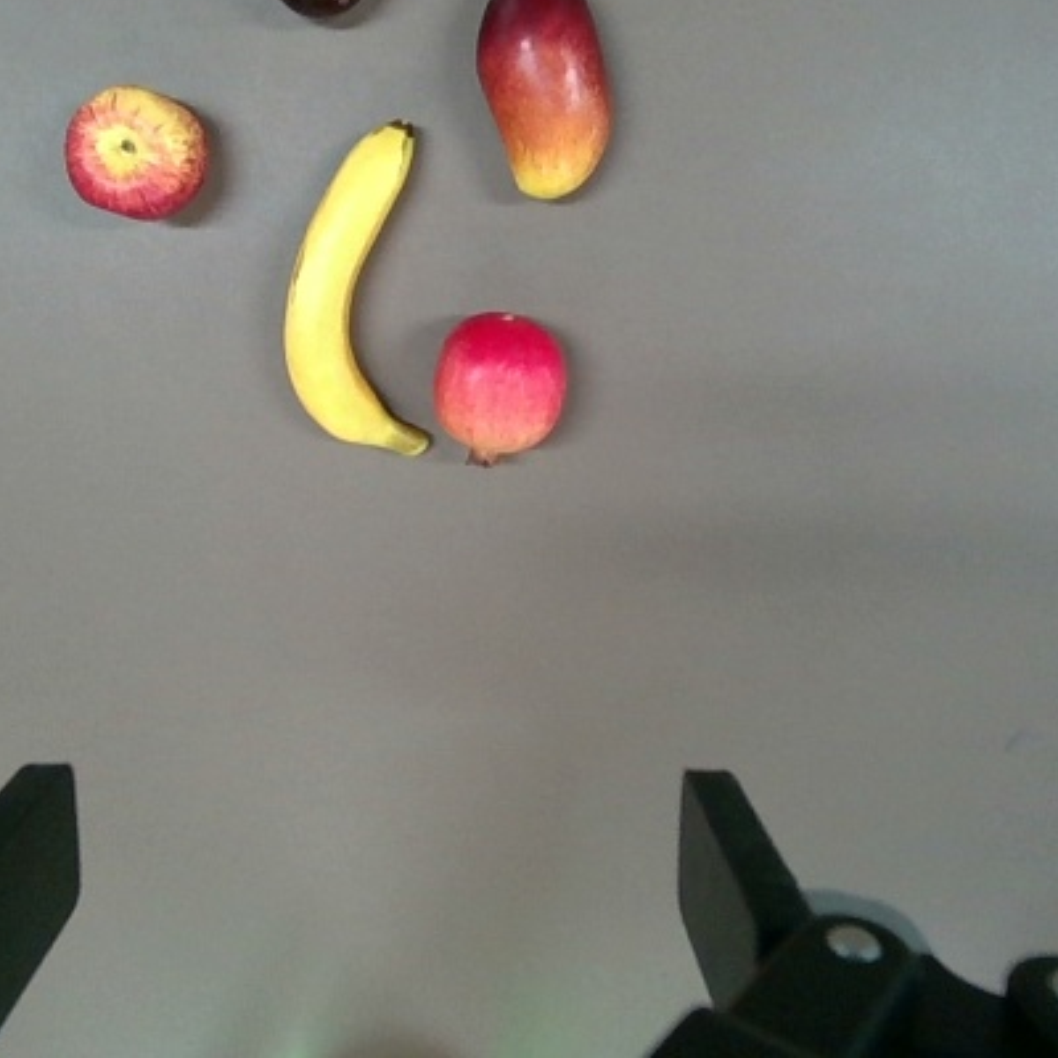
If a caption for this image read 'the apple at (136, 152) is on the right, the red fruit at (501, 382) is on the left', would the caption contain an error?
yes
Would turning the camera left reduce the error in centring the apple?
yes
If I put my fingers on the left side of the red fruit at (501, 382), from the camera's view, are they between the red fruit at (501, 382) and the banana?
yes
